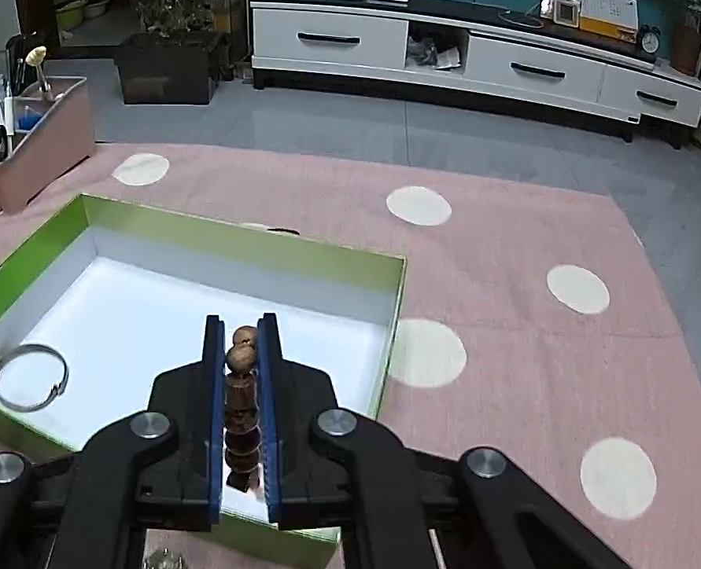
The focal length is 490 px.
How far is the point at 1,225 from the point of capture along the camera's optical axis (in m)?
0.416

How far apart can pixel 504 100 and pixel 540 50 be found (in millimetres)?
264

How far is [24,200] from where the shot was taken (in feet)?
1.455

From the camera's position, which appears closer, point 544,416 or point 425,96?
point 544,416

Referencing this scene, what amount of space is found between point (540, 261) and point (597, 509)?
25.9 centimetres

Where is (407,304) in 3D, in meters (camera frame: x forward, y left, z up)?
(0.410, -0.048, -0.017)

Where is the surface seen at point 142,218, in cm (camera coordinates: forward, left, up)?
(35.8, 16.5, 5.0)

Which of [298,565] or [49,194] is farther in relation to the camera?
[49,194]

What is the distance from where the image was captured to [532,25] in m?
1.596

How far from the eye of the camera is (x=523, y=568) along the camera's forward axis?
52 mm

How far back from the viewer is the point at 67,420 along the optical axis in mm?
281

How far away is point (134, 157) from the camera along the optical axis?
534 mm

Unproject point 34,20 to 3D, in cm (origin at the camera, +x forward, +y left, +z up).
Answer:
(194.6, 169.9, 143.1)

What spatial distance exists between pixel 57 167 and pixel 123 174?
0.084 metres

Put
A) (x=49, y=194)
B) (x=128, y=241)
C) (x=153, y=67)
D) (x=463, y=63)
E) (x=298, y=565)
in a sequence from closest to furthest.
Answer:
(x=298, y=565) < (x=128, y=241) < (x=49, y=194) < (x=153, y=67) < (x=463, y=63)

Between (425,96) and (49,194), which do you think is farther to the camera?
(425,96)

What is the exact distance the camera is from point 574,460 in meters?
0.309

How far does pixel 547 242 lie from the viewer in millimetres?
494

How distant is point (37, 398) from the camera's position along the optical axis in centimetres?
28.7

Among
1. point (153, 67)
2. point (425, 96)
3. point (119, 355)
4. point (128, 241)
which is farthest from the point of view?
point (425, 96)

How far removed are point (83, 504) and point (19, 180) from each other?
19.96 inches

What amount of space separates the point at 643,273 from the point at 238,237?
430 millimetres

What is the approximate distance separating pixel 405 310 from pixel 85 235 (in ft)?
0.926
